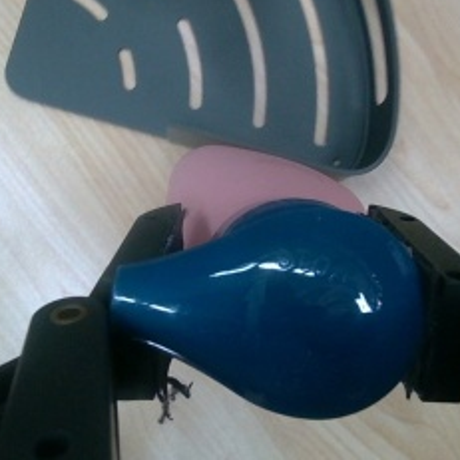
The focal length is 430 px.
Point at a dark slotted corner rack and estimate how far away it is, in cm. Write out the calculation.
Position in the image: (208, 72)
Edge pixels: (6, 77), (397, 77)
Apparent size = 397 - 6 = 391 px
Real size ~ 22.4 cm
Distance = focal length * real size / apparent size = 430 * 22.4 / 391 = 24.6 cm
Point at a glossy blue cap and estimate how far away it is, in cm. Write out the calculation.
Position in the image: (277, 305)
Edge pixels: (137, 263), (421, 342)
Apparent size = sqrt((421 - 137)**2 + (342 - 263)**2) = 295 px
Real size ~ 5.3 cm
Distance = focal length * real size / apparent size = 430 * 5.3 / 295 = 7.7 cm
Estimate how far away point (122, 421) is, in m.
0.255
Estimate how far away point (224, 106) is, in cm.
26.6
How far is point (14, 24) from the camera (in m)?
0.255
